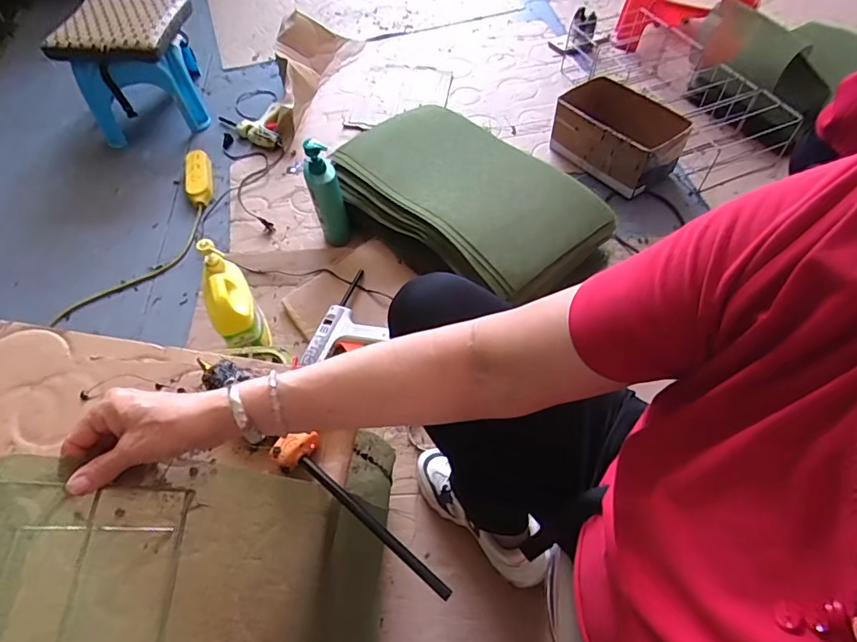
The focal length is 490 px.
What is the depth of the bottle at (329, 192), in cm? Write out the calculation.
Edges: (308, 139), (343, 245)
Physical size ≈ 24.4 cm
Size in the image = √((343 - 308)² + (245 - 139)²) = 112 px
Distance = focal length · physical size / size in the image = 490 · 24.4 / 112 = 106.8 cm
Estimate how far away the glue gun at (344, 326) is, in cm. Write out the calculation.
Edges: (293, 366), (389, 335)
Physical size ≈ 20.5 cm
Size in the image = √((389 - 293)² + (366 - 335)²) = 101 px
Distance = focal length · physical size / size in the image = 490 · 20.5 / 101 = 99.5 cm
